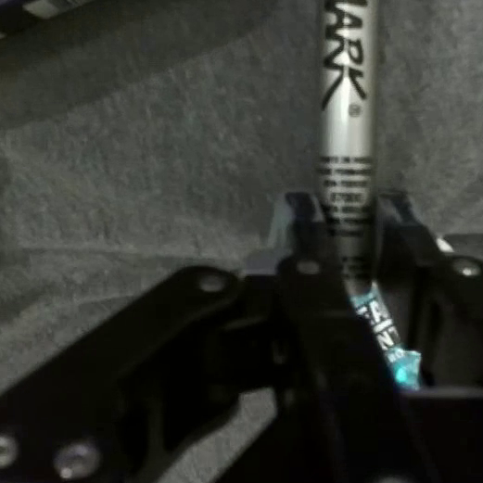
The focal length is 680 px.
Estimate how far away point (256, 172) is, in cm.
24.9
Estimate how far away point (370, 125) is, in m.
0.171
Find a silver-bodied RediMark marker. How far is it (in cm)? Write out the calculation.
Location: (347, 208)
Opposite edges: (320, 53), (376, 54)
Size in pixels = √((376 − 320)² + (54 − 53)²) = 56 px
Real size ≈ 1.4 cm
Distance = focal length × real size ÷ size in pixels = 680 × 1.4 ÷ 56 = 17.0 cm
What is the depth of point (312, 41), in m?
0.242
